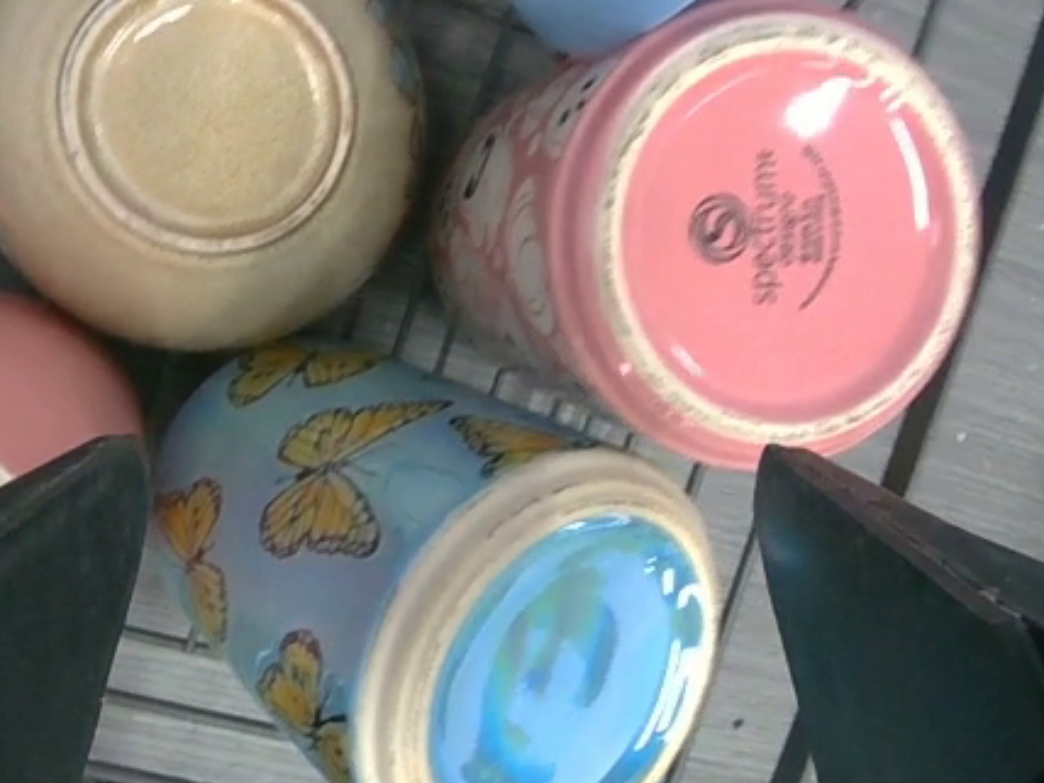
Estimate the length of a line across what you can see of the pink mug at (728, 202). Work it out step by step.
Real size ≈ 7.9 cm
Opposite edges: (615, 414), (831, 12)
Size in pixels = √((831 − 615)² + (414 − 12)²) = 456 px
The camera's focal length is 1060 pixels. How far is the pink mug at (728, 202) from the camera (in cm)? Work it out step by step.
Distance from the camera = focal length × real size ÷ size in pixels = 1060 × 7.9 ÷ 456 = 18.4 cm
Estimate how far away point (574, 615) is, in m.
0.18
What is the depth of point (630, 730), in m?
0.19
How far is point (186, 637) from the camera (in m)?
0.31
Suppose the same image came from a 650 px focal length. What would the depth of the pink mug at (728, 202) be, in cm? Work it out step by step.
Distance from the camera = focal length × real size ÷ size in pixels = 650 × 7.9 ÷ 456 = 11.3 cm
